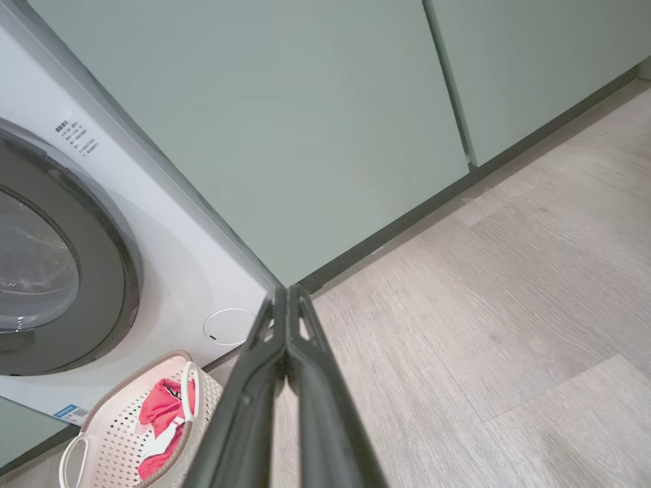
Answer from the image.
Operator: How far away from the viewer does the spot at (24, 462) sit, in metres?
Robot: 0.820 m
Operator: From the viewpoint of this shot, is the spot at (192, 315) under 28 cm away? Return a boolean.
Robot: False
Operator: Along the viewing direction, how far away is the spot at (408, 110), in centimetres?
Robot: 58.4 cm
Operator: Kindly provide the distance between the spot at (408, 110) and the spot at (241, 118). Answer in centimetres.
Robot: 27.6 cm
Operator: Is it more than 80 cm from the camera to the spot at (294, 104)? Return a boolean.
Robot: False
